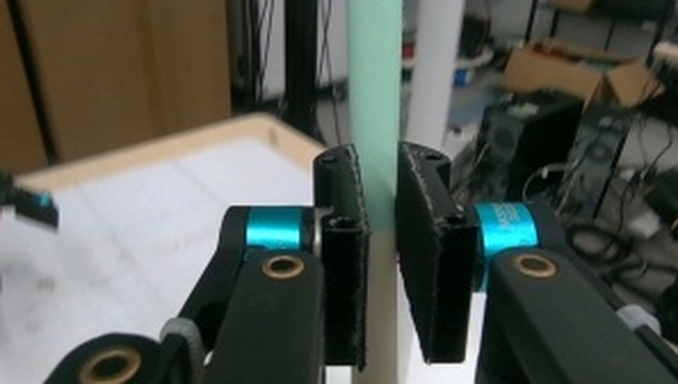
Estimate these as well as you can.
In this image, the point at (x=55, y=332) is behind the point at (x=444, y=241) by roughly 14 inches.
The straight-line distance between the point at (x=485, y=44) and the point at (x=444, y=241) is 130 inches.
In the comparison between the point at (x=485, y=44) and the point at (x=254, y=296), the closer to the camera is the point at (x=254, y=296).
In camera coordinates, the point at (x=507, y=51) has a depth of 116 inches.
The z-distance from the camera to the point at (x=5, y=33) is 65 inches.
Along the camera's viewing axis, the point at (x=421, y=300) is 3 inches out.
